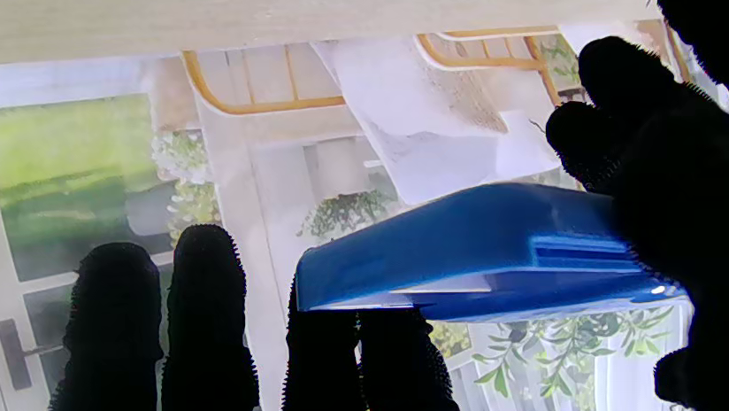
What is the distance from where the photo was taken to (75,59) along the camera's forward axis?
46.5 cm

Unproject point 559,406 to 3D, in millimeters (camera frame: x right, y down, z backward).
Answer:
(283, 292, -699)

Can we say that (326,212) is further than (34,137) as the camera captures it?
Yes

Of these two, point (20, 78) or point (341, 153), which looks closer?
point (20, 78)

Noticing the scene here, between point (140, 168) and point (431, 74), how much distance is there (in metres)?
0.373

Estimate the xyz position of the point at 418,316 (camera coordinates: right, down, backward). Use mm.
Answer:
(14, 29, -126)

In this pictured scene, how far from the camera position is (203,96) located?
21.43 inches

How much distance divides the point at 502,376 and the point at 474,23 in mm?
467

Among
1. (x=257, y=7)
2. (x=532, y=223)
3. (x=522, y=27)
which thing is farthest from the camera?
(x=522, y=27)

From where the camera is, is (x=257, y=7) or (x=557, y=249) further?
(x=257, y=7)

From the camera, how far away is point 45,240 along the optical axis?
18.60 inches

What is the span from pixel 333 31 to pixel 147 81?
21.0cm

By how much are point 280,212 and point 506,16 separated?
363 mm

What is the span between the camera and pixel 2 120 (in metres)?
0.465

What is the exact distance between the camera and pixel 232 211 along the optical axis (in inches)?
21.33

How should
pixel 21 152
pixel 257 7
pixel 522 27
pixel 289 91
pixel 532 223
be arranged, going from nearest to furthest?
pixel 532 223 → pixel 257 7 → pixel 21 152 → pixel 289 91 → pixel 522 27

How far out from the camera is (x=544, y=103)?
0.699 m

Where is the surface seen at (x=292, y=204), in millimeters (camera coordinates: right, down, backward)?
(-86, -1, -570)

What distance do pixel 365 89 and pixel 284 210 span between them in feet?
0.596

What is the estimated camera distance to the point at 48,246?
0.473m

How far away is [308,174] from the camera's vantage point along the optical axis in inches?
22.87

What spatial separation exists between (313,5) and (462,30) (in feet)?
0.859

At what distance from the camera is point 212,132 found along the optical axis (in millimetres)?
544
